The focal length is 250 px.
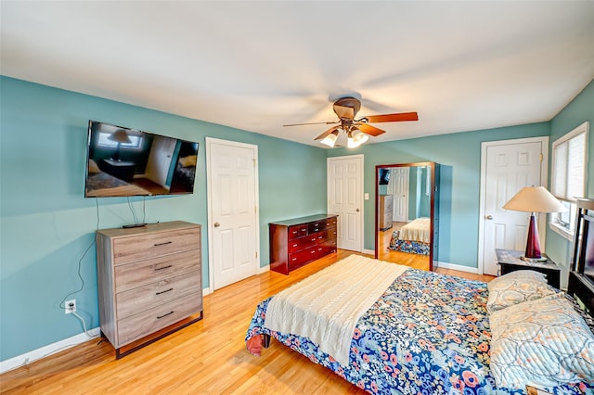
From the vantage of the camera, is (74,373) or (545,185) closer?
(74,373)

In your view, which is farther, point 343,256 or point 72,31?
point 343,256

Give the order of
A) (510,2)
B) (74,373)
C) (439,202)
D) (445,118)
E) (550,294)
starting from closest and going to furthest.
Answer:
(510,2) < (550,294) < (74,373) < (445,118) < (439,202)

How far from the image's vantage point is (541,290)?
5.44 feet

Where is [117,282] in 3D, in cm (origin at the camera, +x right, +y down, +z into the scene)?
(-150, 71, 206)

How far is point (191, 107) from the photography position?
2.67 m

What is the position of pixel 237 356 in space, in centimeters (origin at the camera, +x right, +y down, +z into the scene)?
(-51, 137, 212)

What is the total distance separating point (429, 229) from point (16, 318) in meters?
4.72

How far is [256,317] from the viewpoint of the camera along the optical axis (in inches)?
84.0

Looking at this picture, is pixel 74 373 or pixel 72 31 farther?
pixel 74 373

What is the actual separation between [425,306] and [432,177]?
2402mm

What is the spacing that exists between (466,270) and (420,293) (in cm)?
253

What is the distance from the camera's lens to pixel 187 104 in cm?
258

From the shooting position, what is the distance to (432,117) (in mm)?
3094

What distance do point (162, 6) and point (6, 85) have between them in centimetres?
178

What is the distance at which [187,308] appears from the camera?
101 inches

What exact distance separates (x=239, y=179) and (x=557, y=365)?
347 cm

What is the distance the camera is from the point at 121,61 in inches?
68.0

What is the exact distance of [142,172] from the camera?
96.0 inches

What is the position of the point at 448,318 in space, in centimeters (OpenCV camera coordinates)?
(107, 85, 173)

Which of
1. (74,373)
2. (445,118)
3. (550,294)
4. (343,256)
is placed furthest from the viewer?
(343,256)

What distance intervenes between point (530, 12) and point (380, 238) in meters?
3.59

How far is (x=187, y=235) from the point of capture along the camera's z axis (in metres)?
2.53
